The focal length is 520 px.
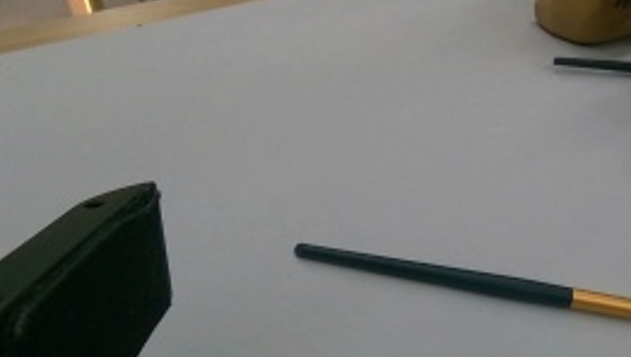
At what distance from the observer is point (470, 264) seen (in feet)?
0.681

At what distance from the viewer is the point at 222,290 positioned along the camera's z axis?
0.659ft

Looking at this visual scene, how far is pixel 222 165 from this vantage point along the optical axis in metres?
0.264

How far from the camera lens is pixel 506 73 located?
337mm

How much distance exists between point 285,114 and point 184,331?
0.147 m

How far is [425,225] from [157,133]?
0.493 ft

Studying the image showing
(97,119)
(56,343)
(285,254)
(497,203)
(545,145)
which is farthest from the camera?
(97,119)

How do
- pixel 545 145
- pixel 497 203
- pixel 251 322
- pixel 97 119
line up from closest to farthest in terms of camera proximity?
1. pixel 251 322
2. pixel 497 203
3. pixel 545 145
4. pixel 97 119

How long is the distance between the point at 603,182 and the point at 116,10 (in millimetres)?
413

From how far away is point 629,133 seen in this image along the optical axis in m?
0.279

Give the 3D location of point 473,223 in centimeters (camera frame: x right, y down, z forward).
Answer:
(7.0, 2.0, 22.6)

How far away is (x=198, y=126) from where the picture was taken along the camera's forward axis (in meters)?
0.291

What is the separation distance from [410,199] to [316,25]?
0.676 ft

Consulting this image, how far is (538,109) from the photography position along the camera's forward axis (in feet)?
0.986

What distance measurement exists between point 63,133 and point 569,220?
256mm

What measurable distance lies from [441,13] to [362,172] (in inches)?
8.77

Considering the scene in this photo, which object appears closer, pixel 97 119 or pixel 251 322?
pixel 251 322

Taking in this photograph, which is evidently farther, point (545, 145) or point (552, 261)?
point (545, 145)

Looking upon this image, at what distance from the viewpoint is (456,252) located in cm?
21.3

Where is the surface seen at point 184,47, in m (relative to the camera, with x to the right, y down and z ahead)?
(-0.088, -0.089, 0.369)

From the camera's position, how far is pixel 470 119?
292 millimetres

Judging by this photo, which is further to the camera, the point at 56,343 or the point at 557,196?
the point at 557,196

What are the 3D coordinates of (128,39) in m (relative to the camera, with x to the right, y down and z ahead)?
(-0.127, -0.095, 0.377)
